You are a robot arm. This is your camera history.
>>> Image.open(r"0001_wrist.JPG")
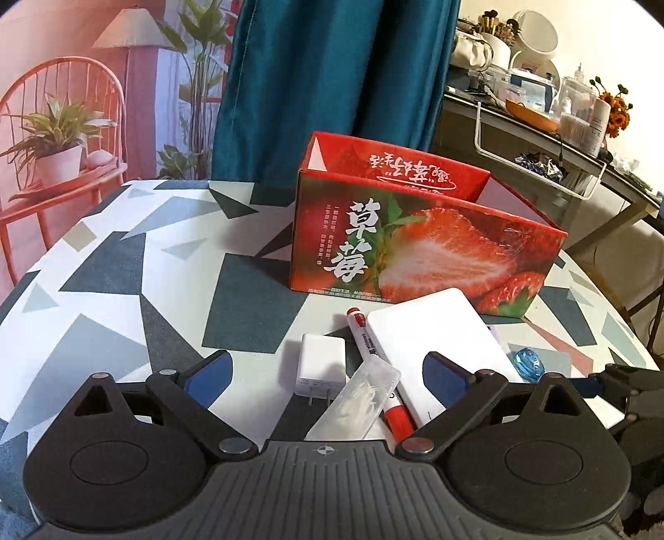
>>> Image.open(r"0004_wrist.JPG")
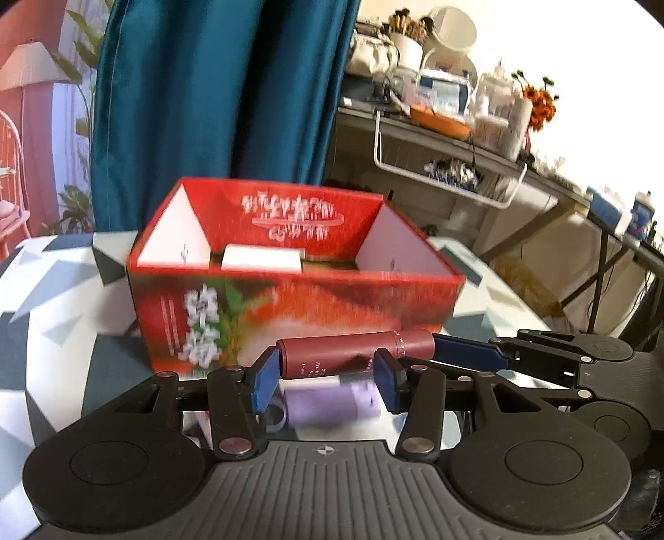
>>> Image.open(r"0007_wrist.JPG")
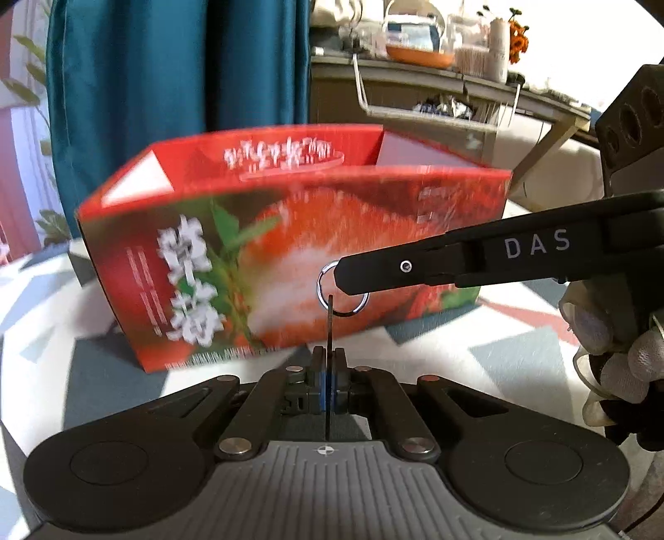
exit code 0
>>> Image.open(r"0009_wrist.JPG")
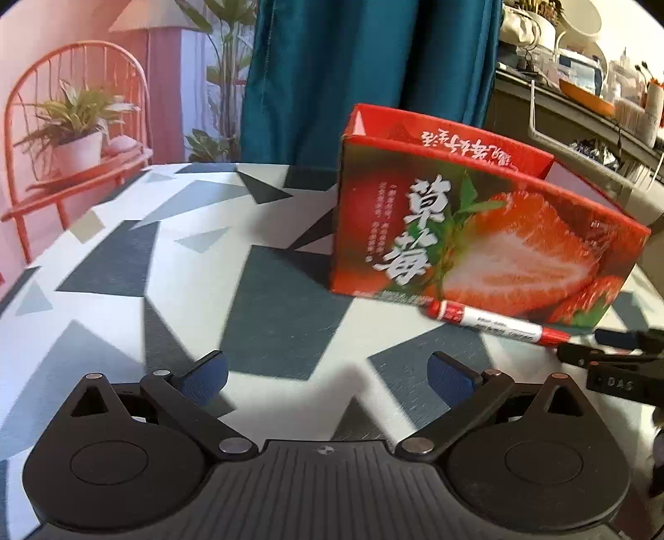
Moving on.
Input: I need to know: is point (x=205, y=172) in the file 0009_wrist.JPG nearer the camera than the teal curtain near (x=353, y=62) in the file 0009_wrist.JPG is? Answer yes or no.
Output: No.
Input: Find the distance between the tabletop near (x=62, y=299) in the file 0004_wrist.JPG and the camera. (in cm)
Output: 30.4
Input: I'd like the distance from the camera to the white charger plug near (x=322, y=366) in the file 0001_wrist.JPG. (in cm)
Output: 22.3
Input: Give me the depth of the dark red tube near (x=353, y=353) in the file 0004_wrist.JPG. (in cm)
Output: 15.8
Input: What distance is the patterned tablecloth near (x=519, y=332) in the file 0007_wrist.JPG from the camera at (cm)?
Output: 24.1
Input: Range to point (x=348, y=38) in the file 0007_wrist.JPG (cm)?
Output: 63.7
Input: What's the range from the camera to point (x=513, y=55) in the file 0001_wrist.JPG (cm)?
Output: 71.4
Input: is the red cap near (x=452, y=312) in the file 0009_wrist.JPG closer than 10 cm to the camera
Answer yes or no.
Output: No.
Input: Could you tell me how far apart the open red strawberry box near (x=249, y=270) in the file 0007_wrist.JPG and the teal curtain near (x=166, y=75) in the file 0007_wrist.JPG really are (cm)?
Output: 34.1
